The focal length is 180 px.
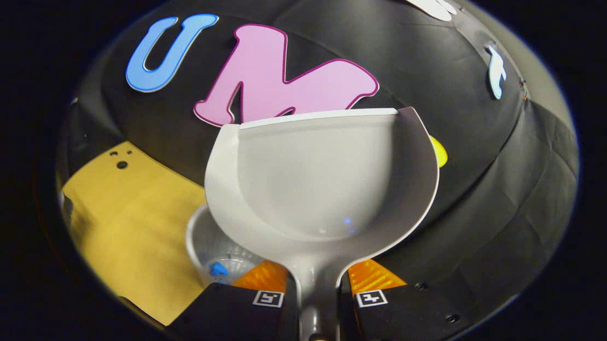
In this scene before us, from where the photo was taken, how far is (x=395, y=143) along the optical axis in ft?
0.506

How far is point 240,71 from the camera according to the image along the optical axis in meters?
0.280

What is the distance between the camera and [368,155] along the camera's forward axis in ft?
0.515

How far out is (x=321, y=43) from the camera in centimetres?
24.6

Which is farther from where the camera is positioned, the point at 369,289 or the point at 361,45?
the point at 361,45

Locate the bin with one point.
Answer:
(211, 243)

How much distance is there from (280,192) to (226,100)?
0.285 metres

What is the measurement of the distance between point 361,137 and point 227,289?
0.175m

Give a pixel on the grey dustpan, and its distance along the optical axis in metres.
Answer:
(320, 183), 0.160 metres

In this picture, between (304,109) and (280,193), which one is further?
(304,109)

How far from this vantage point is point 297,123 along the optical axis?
6.76 inches

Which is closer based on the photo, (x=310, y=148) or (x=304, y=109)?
(x=310, y=148)

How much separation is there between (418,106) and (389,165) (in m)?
0.294

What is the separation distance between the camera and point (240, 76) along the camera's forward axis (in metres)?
0.286

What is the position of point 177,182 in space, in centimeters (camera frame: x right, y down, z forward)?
(-37.6, 3.9, 41.9)

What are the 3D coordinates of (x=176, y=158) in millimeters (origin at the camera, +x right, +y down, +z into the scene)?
(-377, -41, 415)

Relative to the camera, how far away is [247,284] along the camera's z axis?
0.261 ft

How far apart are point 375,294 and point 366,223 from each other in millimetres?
85

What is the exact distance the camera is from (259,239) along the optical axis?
0.419 ft
